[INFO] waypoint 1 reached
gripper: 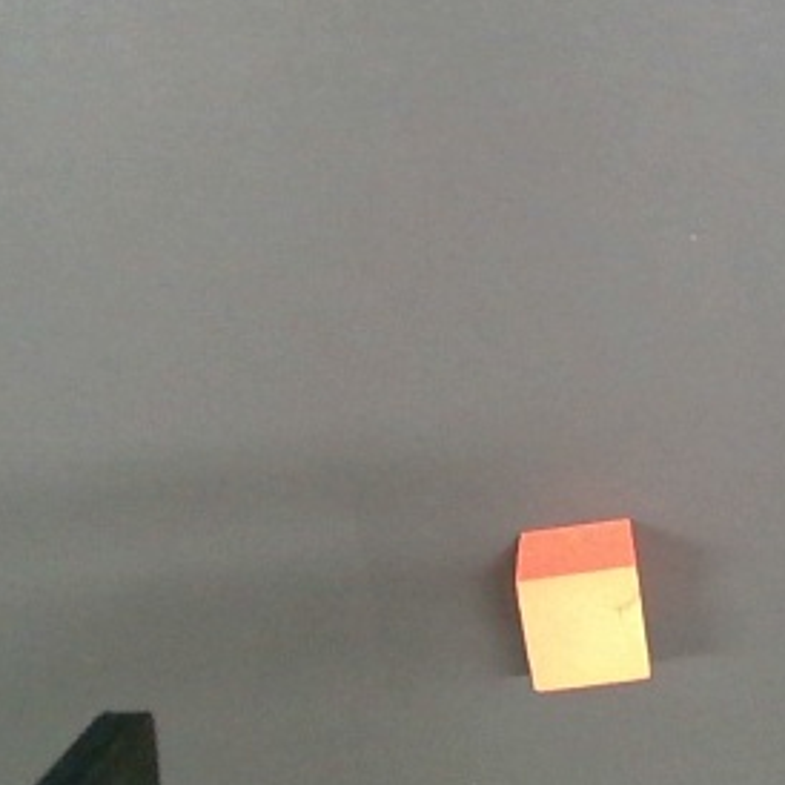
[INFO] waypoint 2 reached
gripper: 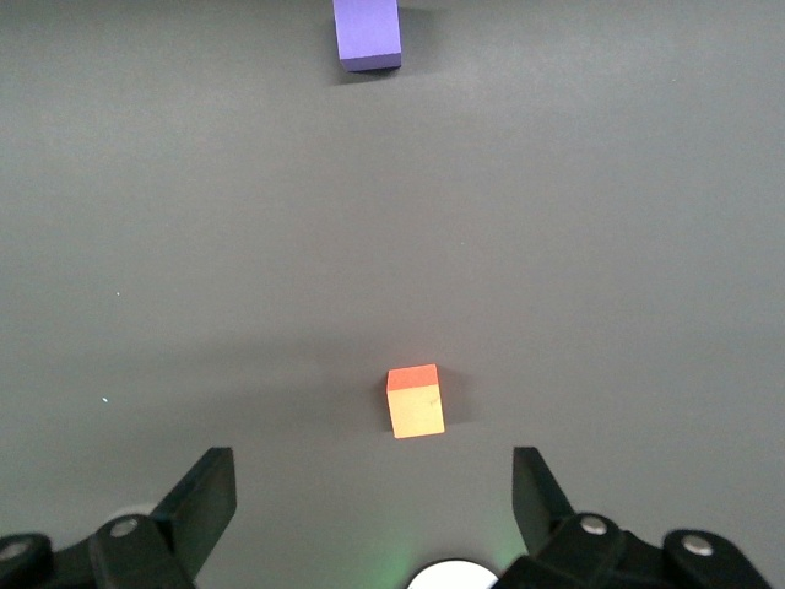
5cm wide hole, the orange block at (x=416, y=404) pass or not No
